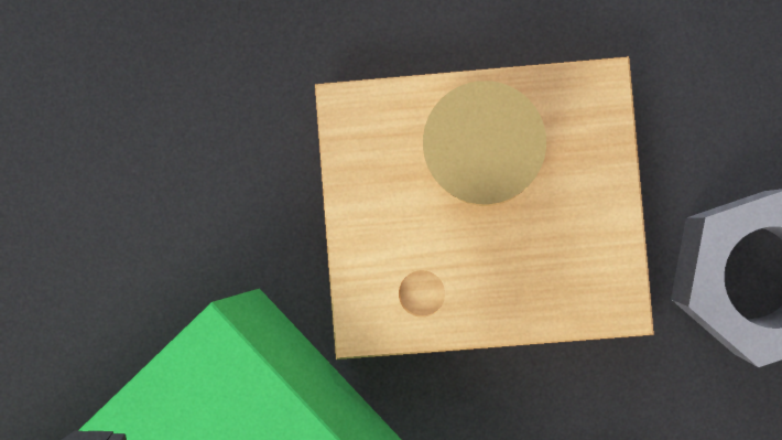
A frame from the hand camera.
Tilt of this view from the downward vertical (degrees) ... 7
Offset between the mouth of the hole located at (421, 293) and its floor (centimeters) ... 0.3
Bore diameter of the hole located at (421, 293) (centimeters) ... 1.2
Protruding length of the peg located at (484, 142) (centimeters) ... 2.1
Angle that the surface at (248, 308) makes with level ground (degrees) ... 90
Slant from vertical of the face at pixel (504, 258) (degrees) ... 90
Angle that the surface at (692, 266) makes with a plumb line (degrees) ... 1
